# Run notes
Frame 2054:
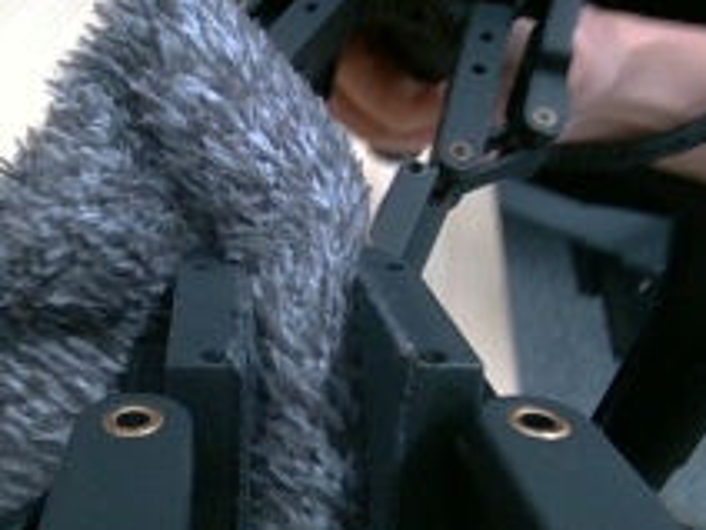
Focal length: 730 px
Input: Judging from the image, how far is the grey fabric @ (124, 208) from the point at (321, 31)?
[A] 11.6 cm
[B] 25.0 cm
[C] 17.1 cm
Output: A
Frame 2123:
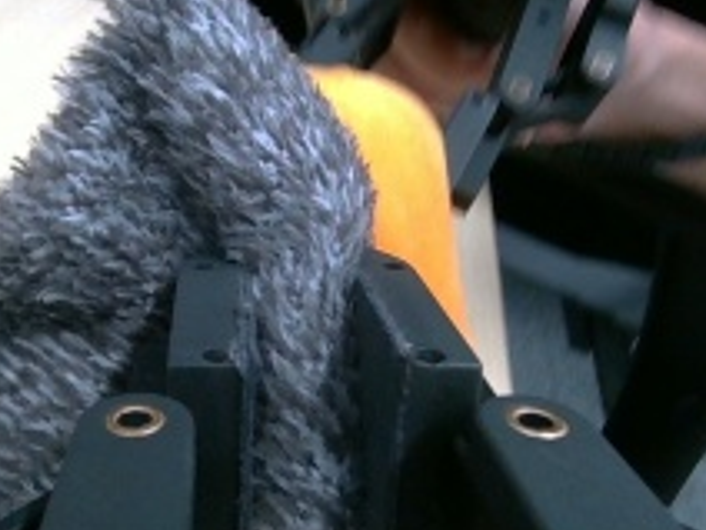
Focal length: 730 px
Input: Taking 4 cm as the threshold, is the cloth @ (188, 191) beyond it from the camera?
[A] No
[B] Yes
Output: B
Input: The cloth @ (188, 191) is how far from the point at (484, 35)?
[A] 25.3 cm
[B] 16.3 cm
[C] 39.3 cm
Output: B
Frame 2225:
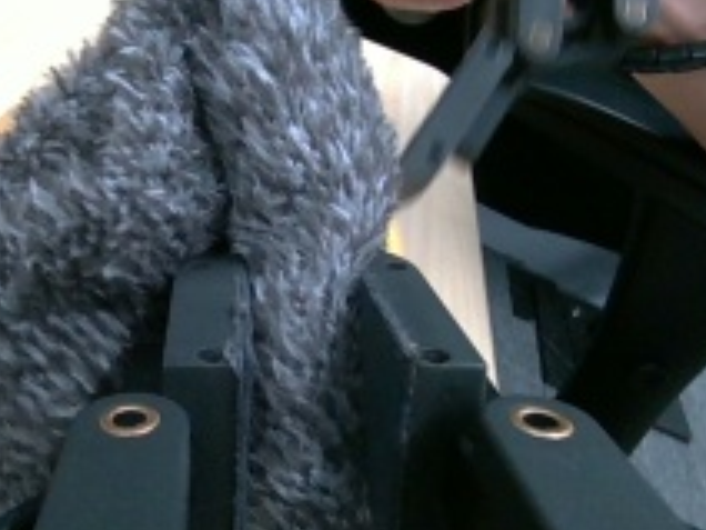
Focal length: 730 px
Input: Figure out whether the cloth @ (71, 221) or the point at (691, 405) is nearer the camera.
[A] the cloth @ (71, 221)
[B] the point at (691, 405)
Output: A
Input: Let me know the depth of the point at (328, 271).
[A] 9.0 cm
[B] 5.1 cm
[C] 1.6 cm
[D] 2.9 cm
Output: A
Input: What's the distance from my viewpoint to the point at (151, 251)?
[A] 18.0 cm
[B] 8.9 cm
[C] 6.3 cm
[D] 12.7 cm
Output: B
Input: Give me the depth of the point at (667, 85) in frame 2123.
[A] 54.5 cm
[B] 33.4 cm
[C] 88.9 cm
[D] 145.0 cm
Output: B
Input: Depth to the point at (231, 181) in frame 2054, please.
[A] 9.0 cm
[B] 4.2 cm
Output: A
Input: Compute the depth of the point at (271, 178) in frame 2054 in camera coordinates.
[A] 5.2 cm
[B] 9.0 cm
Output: B
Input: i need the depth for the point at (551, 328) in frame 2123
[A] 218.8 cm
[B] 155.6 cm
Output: B
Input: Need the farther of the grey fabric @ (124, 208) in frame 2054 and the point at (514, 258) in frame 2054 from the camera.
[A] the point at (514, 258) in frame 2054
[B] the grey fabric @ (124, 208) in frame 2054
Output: A
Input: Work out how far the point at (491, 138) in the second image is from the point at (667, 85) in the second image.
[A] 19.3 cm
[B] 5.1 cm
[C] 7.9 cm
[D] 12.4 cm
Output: A
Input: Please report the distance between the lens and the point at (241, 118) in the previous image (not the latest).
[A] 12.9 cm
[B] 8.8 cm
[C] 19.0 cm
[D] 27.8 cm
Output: B
